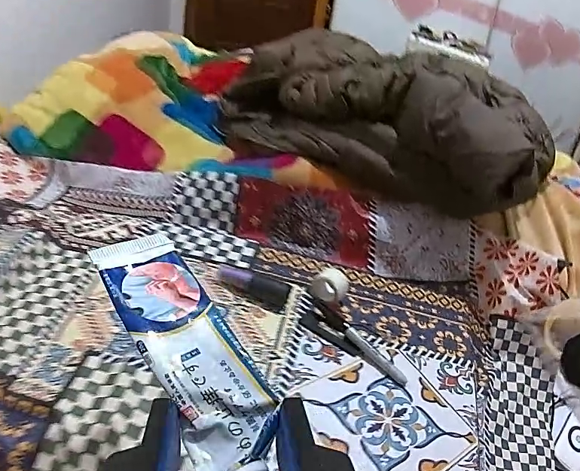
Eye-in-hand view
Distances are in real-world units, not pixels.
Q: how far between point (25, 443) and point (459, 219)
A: roughly 61.5 centimeters
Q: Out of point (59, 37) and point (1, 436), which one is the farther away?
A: Point (59, 37), I'd say.
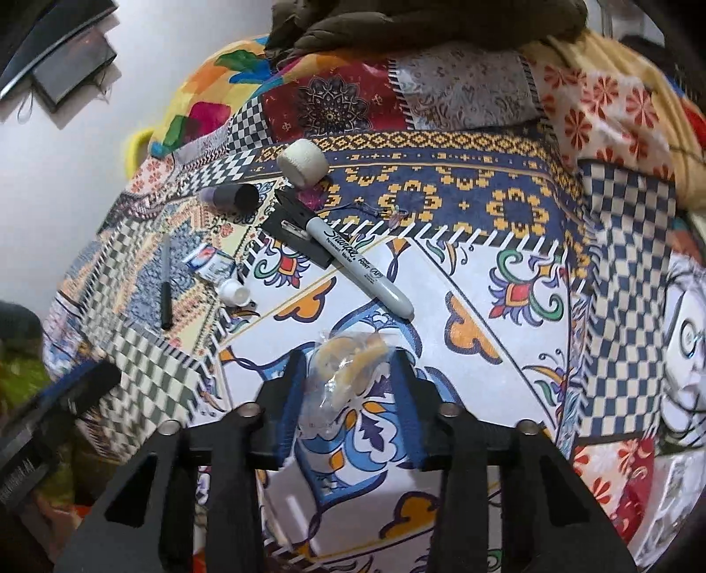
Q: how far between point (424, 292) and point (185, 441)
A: roughly 12.5 centimeters
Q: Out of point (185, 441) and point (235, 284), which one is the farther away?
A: Point (235, 284), I'd say.
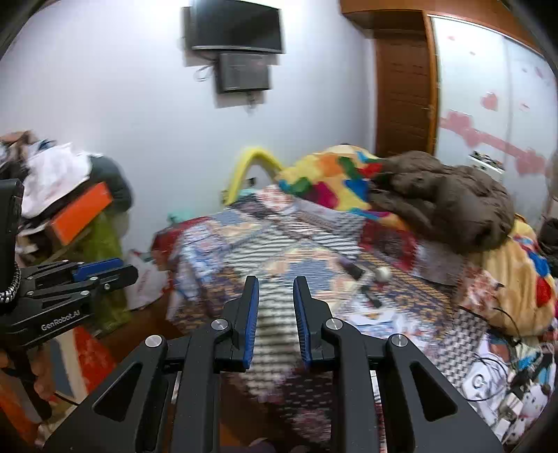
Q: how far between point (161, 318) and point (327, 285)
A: roughly 88.7 centimeters
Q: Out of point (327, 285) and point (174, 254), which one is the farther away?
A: Point (174, 254), I'd say.
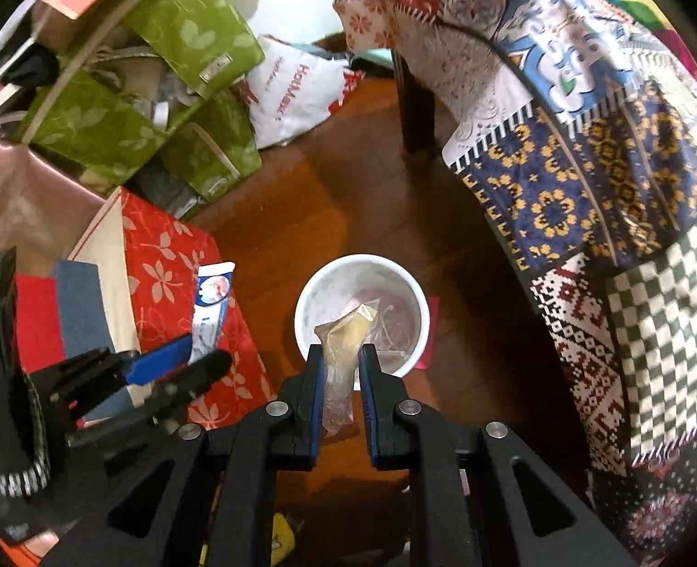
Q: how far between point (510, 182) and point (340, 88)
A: roughly 64.3 centimeters
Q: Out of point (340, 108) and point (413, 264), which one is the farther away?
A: Point (340, 108), I'd say.
